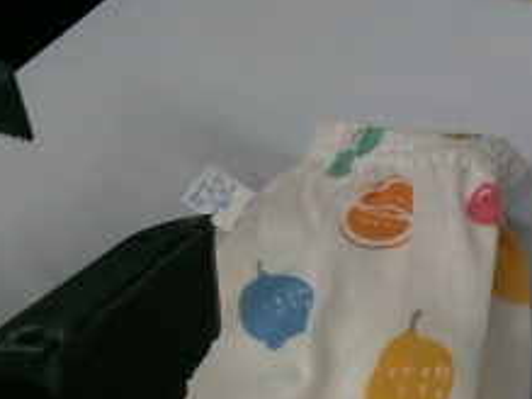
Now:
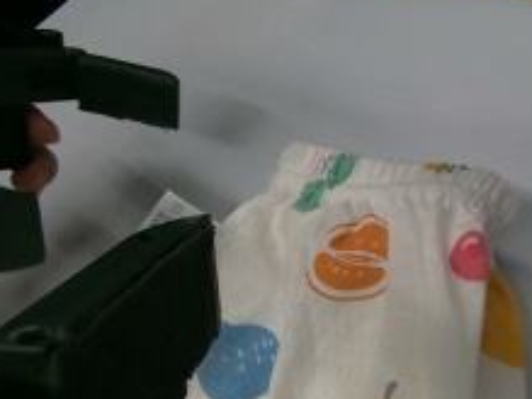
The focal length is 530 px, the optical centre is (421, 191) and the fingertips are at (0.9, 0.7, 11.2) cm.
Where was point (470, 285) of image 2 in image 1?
[484, 229]
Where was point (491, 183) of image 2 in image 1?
[502, 148]
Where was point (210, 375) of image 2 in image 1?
[251, 319]
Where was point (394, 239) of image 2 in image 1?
[418, 194]
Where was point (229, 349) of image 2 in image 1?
[268, 297]
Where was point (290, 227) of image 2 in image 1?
[323, 191]
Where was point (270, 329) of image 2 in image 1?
[305, 280]
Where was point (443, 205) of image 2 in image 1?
[461, 164]
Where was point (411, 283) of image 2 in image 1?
[433, 229]
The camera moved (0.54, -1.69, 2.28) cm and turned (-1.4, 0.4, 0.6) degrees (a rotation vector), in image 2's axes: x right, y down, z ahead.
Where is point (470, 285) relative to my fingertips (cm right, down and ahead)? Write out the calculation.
Match in image 1: (484, 229)
Lens distortion: small
With the camera's turn undone = (484, 229) rotated by (1.4, -0.4, -0.6) degrees = (480, 215)
Disparity in y = 215 - 285 = -70 px
Pixels from centre = 215 - 191 = 24 px
Depth = (focal length * move down - pixels from centre * move ahead) / disparity = (530 * (-1.69) - 24 * 2.28) / (-70) = (-895.7 - 54.72) / (-70) = -950.42 / (-70) = 13.6 cm
Right of the camera = (x - centre x) * depth / focal length = (470 - 421) * 13.6 / 530 = 1.3 cm
Down from the camera = (y - centre y) * depth / focal length = (285 - 191) * 13.6 / 530 = 2.4 cm
From the fingertips = (right, down, depth) - fingertips = (1.3, 2.4, 13.6) - (0.9, 0.7, 11.2) = (0.4, 1.7, 2.4) cm
Is that point where the fingertips would close? no
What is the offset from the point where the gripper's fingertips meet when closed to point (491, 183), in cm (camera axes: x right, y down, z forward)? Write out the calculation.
Match in image 1: (502, 148)
Lens distortion: small
With the camera's turn undone = (502, 148) rotated by (1.4, -0.4, -0.6) degrees = (498, 134)
Disparity in y = 134 - 183 = -49 px
Pixels from centre = 134 - 191 = -57 px
Depth = (focal length * move down - pixels from centre * move ahead) / disparity = (530 * (-1.69) - (-57) * 2.28) / (-49) = (-895.7 - (-129.96)) / (-49) = -765.74 / (-49) = 15.6 cm
Right of the camera = (x - centre x) * depth / focal length = (491 - 421) * 15.6 / 530 = 2.1 cm
Down from the camera = (y - centre y) * depth / focal length = (183 - 191) * 15.6 / 530 = -0.2 cm
From the fingertips = (right, down, depth) - fingertips = (2.1, -0.2, 15.6) - (0.9, 0.7, 11.2) = (1.2, -0.9, 4.4) cm
Is that point where the fingertips would close? no
